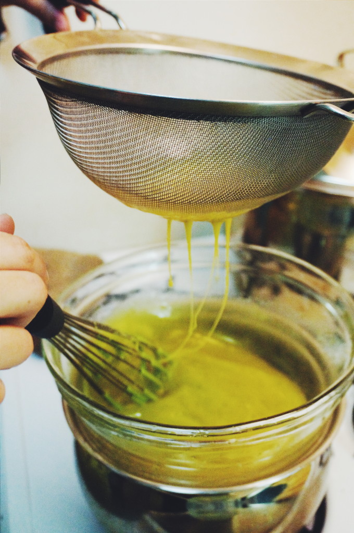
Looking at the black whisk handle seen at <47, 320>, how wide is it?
0.026 meters
